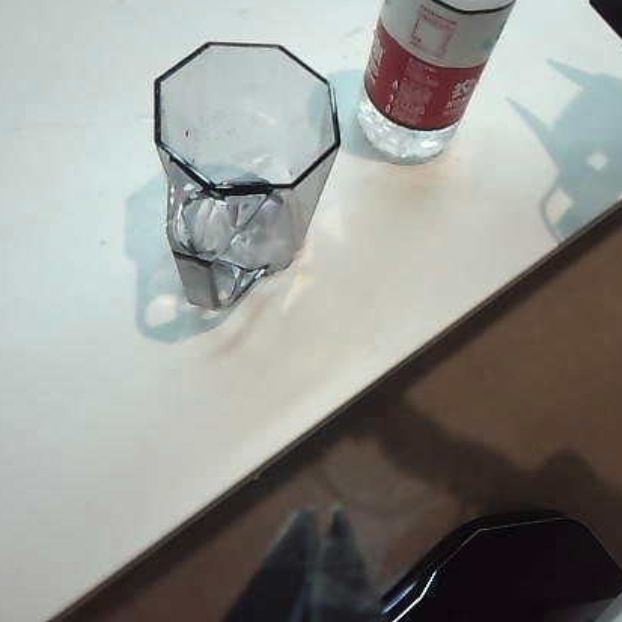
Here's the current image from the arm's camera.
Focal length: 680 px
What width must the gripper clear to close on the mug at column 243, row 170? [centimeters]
About 7.0 cm
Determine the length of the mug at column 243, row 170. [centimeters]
About 11.5 cm
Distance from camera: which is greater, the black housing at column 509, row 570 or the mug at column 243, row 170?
The black housing
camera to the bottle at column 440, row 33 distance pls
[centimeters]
About 33.1 cm
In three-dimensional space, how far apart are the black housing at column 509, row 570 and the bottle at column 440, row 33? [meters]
About 0.685 m
